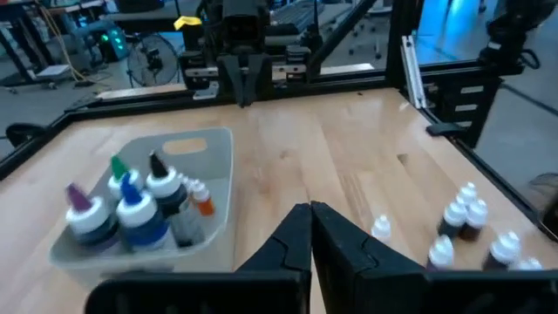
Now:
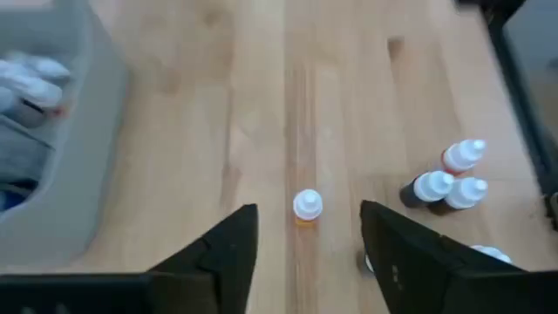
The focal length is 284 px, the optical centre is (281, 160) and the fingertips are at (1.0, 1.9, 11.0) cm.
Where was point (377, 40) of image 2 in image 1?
[391, 156]
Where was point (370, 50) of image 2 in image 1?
[388, 161]
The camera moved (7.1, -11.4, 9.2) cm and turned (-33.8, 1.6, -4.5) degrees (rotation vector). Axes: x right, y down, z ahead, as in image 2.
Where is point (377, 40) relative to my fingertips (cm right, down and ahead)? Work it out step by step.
Match in image 1: (391, 156)
Lens distortion: small
Corrected for the turn = (391, 156) rotated by (33.8, -1.6, 4.5) degrees = (410, -23)
Disparity in y = -23 - 40 = -63 px
Pixels from centre = -23 - 160 = -183 px
Depth = (focal length * move down - pixels from centre * move ahead) / disparity = (284 * (-11.4) - (-183) * 9.2) / (-63) = (-3237.6 - (-1683.6)) / (-63) = -1554 / (-63) = 24.7 cm
Right of the camera ~ 8.6 cm
Down from the camera ~ -10.6 cm
Offset = (right, down, depth) - fingertips = (8.6, -10.6, 24.7) - (1.0, 1.9, 11.0) = (7.6, -12.5, 13.7) cm
If I closed now, would that point be between the fingertips? no
